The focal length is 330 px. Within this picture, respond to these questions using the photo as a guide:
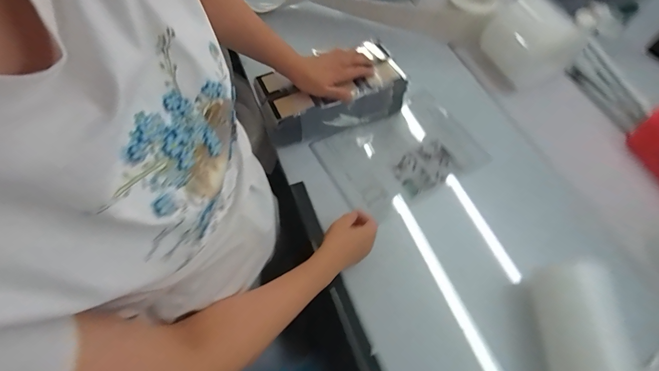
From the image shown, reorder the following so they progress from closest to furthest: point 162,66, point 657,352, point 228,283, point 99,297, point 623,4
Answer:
point 99,297 < point 162,66 < point 228,283 < point 657,352 < point 623,4

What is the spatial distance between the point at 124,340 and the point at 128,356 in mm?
14

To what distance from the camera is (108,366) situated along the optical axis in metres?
0.25

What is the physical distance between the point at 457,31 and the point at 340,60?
378 mm

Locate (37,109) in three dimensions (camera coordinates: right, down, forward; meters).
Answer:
(-0.132, -0.035, 0.151)

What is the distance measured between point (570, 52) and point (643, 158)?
26.0 cm

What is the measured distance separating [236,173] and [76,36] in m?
0.20

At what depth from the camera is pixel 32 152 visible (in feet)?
0.48

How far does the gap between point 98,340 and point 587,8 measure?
115.8 centimetres

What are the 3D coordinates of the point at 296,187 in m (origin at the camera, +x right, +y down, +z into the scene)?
(-0.064, 0.003, 0.643)

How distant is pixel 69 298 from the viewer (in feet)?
0.58

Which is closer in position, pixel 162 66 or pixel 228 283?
pixel 162 66

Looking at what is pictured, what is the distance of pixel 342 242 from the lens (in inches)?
19.67

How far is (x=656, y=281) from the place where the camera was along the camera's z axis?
57.7 centimetres

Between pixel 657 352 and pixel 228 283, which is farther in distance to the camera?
pixel 657 352

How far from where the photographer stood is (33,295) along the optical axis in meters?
0.16

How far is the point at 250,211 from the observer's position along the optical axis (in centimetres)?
39.0

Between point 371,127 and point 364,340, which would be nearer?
point 364,340

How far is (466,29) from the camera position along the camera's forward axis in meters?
0.80

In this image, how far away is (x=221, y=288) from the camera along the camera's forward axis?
0.38m

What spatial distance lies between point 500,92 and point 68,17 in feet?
2.68

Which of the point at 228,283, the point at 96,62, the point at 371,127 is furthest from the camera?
the point at 371,127

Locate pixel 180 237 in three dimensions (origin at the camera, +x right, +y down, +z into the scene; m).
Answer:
(-0.106, 0.037, 0.237)
